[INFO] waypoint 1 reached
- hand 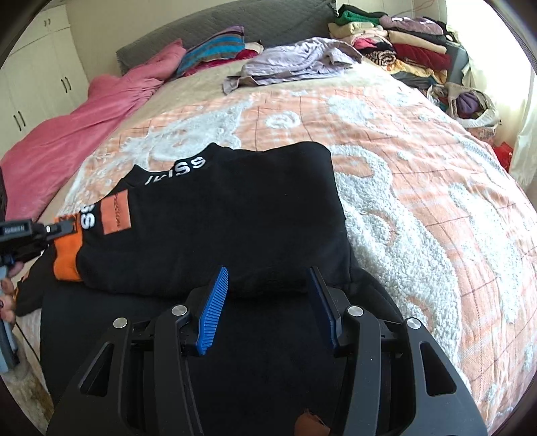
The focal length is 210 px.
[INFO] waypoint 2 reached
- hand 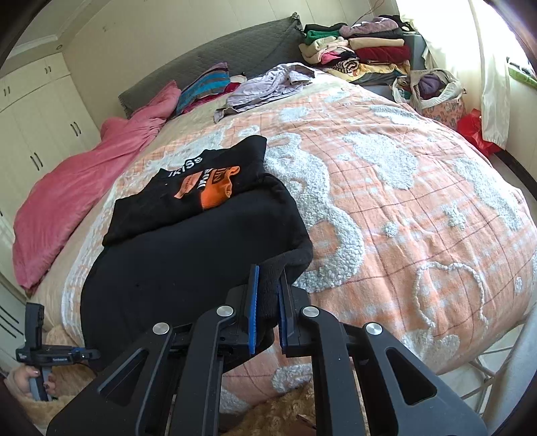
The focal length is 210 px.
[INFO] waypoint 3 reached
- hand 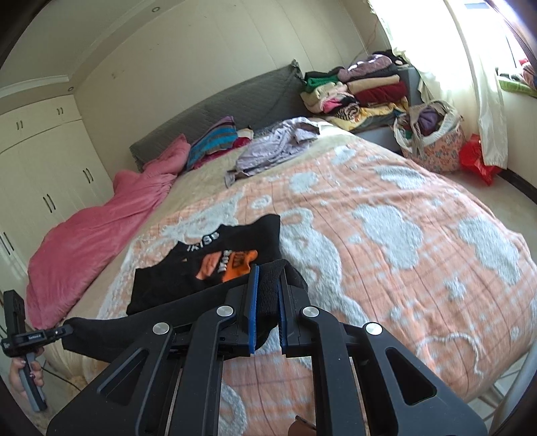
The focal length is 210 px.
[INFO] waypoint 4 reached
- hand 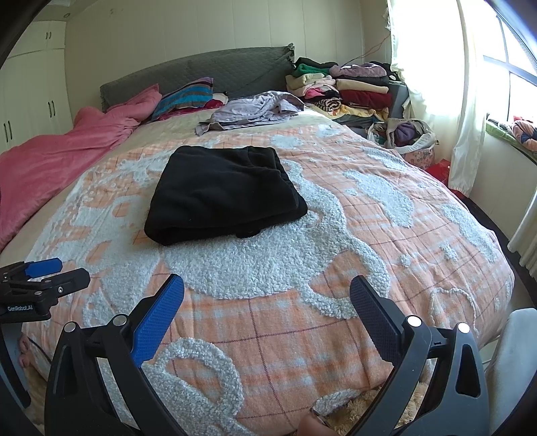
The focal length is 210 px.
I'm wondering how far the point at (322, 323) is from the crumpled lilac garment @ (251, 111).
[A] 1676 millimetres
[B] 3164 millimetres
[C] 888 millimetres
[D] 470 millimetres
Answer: [C]
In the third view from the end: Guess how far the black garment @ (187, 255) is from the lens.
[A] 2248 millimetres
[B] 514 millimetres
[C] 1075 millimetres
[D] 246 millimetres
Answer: [D]
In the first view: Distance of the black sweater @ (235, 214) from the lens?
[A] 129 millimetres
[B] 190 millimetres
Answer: [B]
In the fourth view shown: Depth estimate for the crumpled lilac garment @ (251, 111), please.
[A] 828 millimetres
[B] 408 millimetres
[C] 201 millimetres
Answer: [A]
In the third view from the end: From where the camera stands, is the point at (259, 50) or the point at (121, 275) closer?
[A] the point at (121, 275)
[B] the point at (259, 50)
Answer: [A]
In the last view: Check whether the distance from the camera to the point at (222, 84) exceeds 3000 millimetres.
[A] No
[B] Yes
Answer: [A]
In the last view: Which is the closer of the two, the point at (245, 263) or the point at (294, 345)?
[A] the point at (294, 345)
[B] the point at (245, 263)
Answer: [A]
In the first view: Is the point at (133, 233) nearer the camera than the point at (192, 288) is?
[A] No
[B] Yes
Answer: [A]
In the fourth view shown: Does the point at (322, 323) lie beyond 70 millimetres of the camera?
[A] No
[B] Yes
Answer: [B]
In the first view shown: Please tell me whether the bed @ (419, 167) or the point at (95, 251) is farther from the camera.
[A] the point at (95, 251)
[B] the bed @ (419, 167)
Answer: [B]
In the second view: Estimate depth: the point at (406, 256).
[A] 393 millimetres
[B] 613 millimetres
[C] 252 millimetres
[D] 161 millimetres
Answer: [D]
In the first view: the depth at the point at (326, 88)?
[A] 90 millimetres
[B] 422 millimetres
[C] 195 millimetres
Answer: [B]
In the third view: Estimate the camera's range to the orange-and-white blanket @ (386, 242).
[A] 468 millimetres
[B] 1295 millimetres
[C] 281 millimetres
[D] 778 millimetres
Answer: [C]
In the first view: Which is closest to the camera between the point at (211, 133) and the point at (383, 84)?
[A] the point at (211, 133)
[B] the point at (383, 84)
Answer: [A]
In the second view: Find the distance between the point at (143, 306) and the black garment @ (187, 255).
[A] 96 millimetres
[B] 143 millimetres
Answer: [A]
